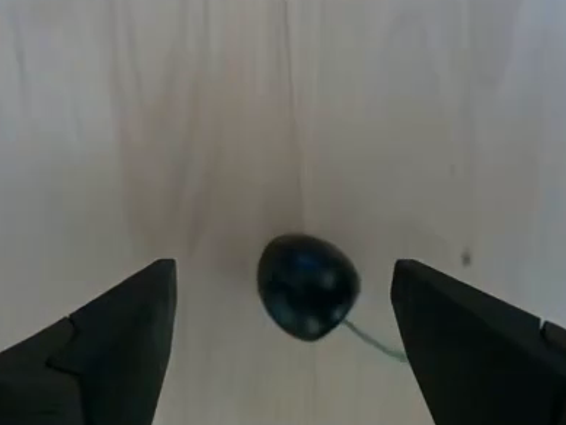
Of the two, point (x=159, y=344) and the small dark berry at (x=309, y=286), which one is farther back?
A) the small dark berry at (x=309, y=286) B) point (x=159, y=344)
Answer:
A) the small dark berry at (x=309, y=286)
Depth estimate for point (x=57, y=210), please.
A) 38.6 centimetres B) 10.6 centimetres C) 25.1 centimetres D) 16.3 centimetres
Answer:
B) 10.6 centimetres
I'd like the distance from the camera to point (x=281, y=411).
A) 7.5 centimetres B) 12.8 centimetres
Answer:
B) 12.8 centimetres
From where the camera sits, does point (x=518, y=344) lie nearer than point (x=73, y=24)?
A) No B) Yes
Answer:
B) Yes
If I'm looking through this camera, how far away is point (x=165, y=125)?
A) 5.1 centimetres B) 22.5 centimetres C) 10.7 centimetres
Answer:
C) 10.7 centimetres
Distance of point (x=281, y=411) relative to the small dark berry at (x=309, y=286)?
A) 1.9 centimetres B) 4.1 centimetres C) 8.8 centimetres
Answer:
B) 4.1 centimetres
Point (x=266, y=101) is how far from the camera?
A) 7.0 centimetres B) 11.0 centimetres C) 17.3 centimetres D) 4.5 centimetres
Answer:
B) 11.0 centimetres
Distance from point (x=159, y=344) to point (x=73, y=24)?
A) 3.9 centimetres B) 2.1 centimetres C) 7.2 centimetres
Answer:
C) 7.2 centimetres
